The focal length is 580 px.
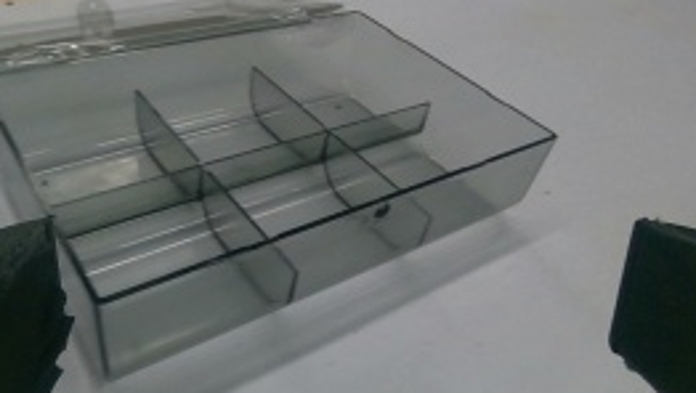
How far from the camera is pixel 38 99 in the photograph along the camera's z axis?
0.702 feet

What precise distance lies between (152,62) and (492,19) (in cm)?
29.8

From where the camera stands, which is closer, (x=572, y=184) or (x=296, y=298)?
(x=296, y=298)

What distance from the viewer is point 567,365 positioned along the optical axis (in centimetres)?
20.4

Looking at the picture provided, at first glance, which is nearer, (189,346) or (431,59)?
(189,346)

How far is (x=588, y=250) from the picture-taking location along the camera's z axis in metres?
0.26

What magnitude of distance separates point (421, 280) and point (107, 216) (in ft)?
0.39

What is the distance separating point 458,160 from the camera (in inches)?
10.77

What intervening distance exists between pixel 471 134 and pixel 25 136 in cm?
18.8

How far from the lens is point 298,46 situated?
0.936ft

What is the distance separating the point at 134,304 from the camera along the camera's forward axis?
135 millimetres

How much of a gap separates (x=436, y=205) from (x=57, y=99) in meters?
0.15

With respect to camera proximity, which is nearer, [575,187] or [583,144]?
[575,187]

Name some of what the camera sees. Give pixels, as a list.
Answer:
- open divided box (245,192)

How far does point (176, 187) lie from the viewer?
0.21 m

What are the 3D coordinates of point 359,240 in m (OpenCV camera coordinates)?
(0.003, 0.014, 0.189)

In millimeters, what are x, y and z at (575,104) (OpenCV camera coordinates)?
(134, -54, 366)

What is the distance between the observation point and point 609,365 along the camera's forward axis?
208 mm
